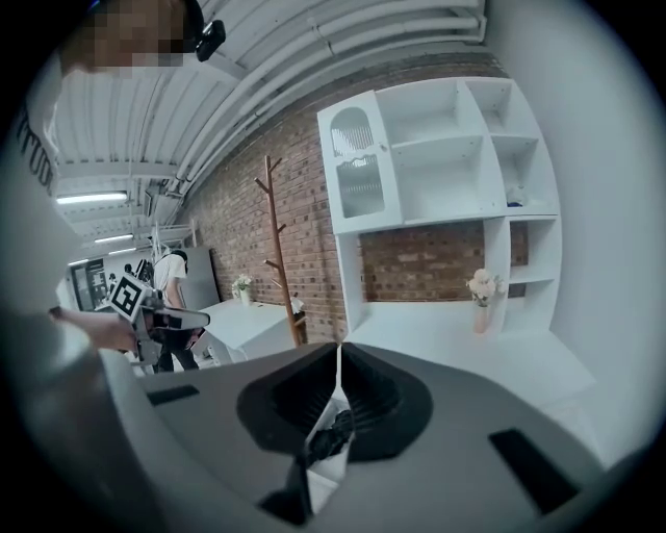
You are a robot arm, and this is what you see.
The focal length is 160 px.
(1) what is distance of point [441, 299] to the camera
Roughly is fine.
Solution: 81 centimetres
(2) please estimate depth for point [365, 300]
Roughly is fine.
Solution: 103 centimetres
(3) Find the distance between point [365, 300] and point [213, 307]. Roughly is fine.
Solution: 176 centimetres
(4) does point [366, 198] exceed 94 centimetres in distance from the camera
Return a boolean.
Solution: False
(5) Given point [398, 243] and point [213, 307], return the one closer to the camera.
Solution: Point [398, 243]
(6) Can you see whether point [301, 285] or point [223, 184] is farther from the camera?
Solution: Point [223, 184]
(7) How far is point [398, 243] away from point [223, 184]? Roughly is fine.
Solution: 210 centimetres
